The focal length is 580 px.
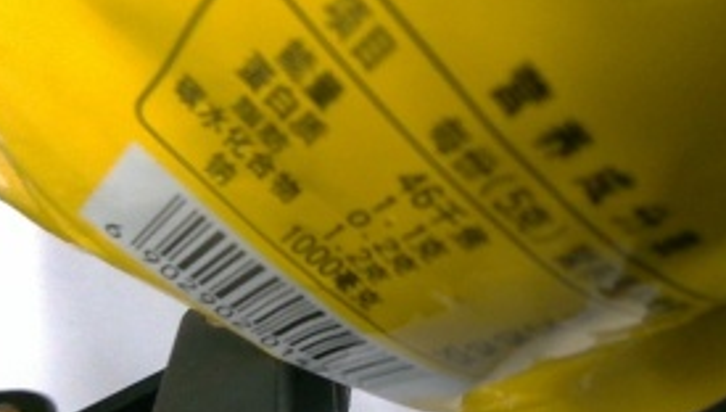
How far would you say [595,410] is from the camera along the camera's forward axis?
60mm

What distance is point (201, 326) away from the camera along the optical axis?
0.08m

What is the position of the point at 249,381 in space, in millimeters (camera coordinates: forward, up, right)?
(69, -20, -13)

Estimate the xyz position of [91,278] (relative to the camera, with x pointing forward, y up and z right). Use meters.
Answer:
(0.157, -0.019, -0.070)

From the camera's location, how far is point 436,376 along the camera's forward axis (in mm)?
62

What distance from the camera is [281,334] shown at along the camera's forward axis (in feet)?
0.20

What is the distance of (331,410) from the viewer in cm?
8.0

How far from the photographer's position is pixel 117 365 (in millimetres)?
143

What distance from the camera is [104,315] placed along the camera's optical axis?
0.15 m

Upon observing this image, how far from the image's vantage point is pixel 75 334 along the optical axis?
14.9cm

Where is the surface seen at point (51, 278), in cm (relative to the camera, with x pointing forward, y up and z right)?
(15.8, -1.9, -8.1)

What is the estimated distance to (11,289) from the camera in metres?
0.16
